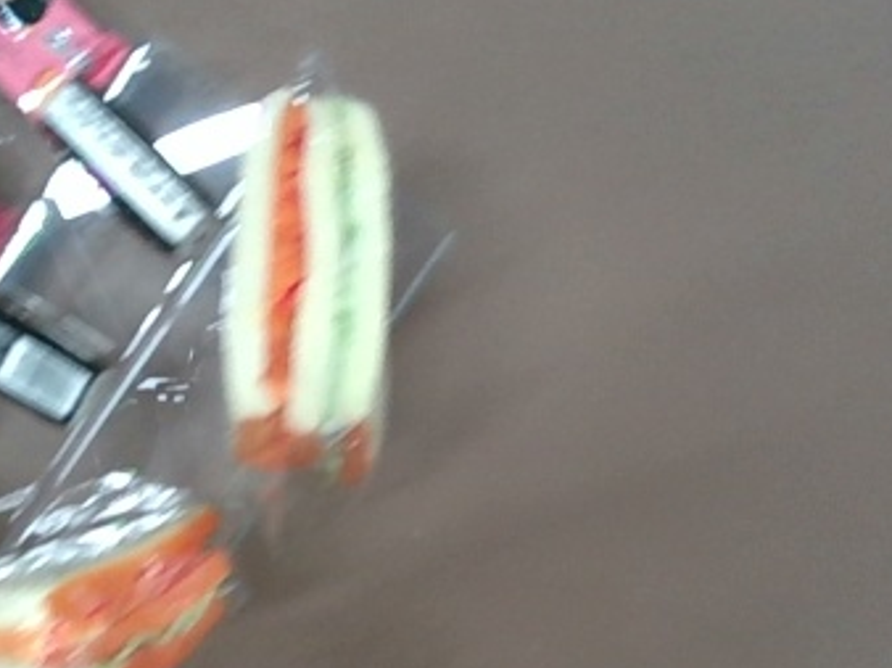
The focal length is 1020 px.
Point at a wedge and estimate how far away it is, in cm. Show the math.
Pixel: (310, 275)
Endpoints: (225, 276), (390, 288)
Size in the image = √((390 - 225)² + (288 - 276)²) = 165 px
Real size ≈ 5.4 cm
Distance = focal length × real size / size in the image = 1020 × 5.4 / 165 = 33.4 cm
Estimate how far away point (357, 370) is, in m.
0.32
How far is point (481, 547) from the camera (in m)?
0.57
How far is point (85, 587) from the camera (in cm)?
33.2
